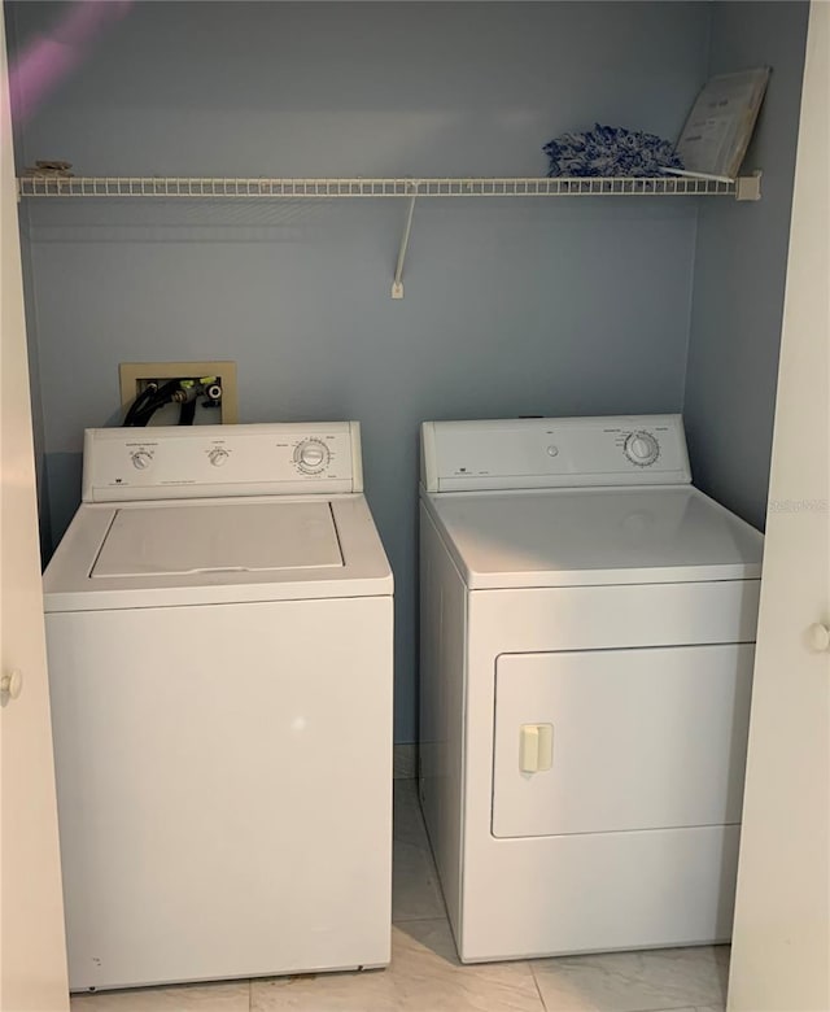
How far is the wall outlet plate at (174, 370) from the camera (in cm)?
264.5
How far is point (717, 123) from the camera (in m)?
2.438
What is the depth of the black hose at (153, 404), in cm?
260.4
